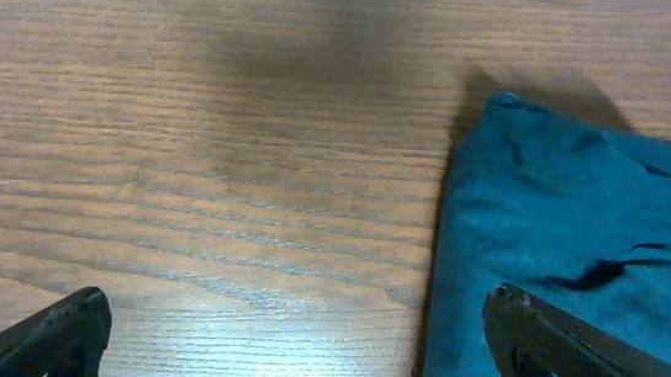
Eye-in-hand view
What's the sideways correction so the jaws line up with the blue cloth @ (570, 189) in millimeters? Tell me briefly.
Answer: 131 mm to the right, roughly.
Along the approach axis, how far is the blue cloth @ (570, 189) ahead of the jaws in millimeters? Tell me briefly.
Answer: Around 95 mm to go.
